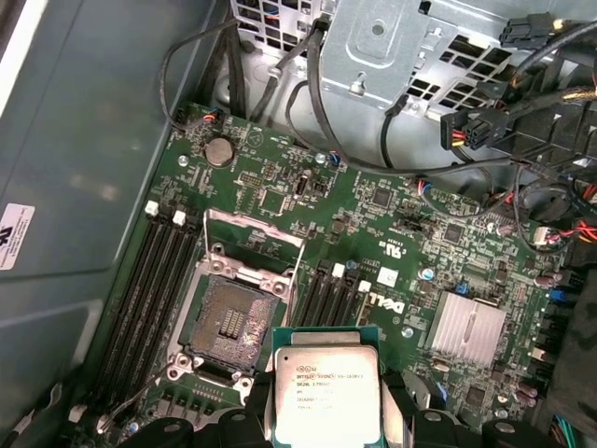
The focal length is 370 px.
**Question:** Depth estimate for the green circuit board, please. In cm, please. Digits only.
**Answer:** 27.0

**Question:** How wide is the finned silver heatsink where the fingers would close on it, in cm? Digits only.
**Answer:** 4.6

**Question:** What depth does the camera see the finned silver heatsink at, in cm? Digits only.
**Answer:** 25.8

